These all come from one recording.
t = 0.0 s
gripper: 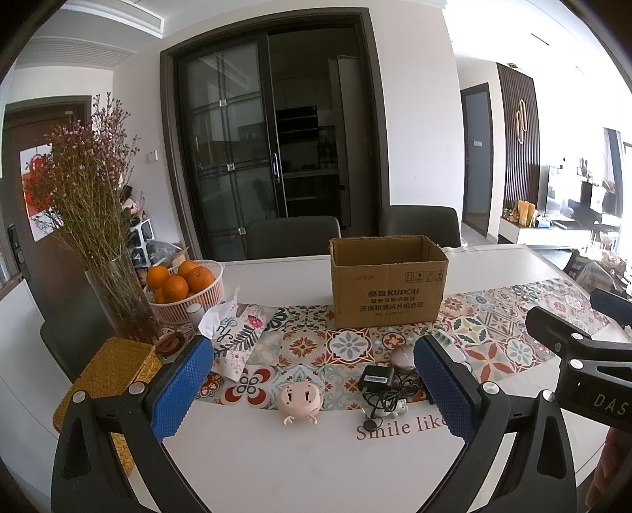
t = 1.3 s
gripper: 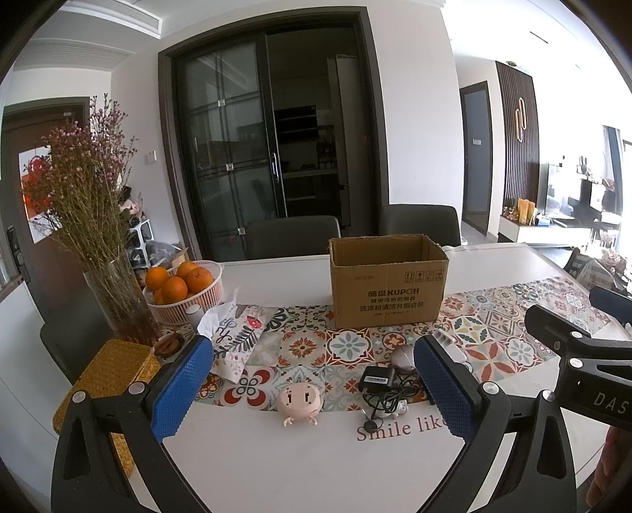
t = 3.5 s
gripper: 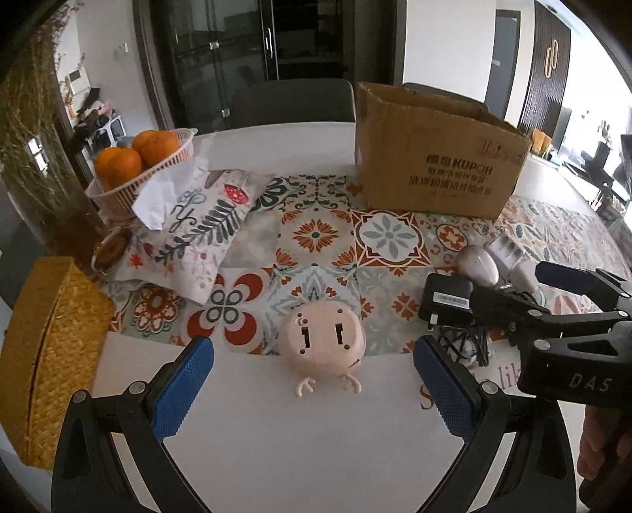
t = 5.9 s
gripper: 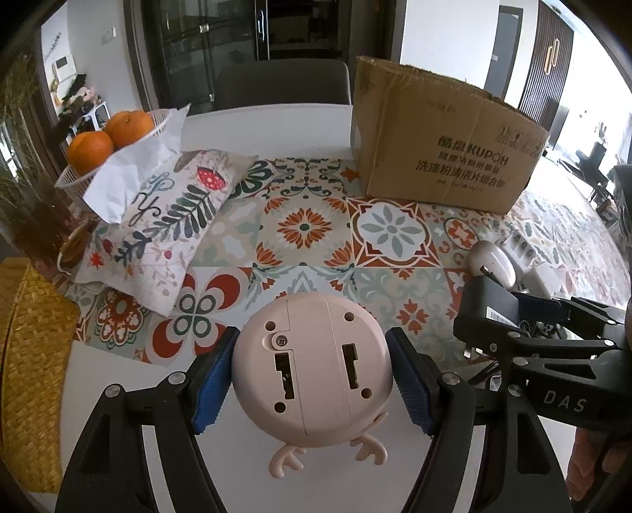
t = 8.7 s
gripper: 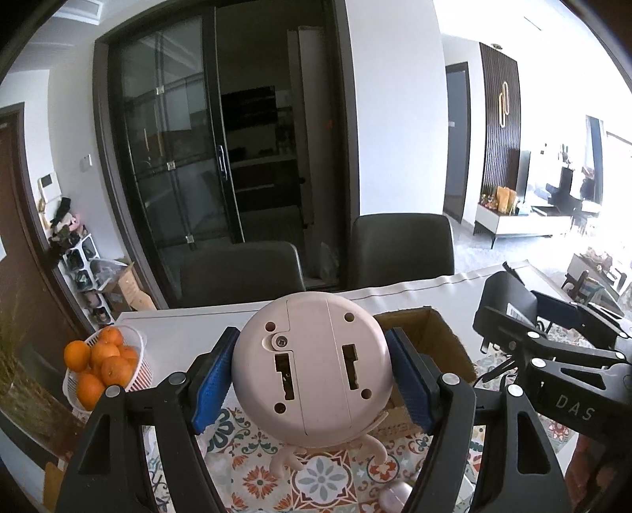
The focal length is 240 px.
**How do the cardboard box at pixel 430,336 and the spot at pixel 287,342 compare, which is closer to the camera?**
spot at pixel 287,342

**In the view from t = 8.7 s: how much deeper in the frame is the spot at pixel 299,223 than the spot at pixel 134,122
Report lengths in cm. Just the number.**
183.5

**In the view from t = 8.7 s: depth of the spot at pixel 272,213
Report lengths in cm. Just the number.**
317.2

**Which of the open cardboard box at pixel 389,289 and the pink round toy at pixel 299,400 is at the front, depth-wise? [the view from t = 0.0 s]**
pink round toy

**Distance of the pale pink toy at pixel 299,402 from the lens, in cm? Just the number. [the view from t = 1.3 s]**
32.0

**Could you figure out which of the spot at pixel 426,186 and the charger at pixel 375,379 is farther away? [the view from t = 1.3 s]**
spot at pixel 426,186

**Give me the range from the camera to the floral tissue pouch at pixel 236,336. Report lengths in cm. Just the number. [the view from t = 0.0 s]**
43.7

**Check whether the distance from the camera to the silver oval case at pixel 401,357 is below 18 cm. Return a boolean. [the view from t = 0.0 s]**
false

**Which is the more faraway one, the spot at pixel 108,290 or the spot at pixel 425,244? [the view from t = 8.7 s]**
spot at pixel 108,290

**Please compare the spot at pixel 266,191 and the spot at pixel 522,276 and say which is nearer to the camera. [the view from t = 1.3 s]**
spot at pixel 522,276

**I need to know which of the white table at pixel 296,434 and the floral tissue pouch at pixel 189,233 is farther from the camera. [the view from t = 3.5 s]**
floral tissue pouch

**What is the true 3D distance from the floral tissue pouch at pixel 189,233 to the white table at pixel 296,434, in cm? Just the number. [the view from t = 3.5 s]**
21.5

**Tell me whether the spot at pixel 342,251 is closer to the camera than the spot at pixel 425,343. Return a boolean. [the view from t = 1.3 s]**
false

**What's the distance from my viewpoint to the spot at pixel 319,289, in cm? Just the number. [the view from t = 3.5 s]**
24.8

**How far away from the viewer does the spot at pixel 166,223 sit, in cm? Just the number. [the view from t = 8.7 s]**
139.7

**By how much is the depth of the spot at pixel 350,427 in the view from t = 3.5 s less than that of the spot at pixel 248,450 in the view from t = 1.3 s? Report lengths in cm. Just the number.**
11.0

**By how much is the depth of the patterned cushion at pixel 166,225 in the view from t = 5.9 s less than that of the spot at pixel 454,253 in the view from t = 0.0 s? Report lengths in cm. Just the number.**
59.6

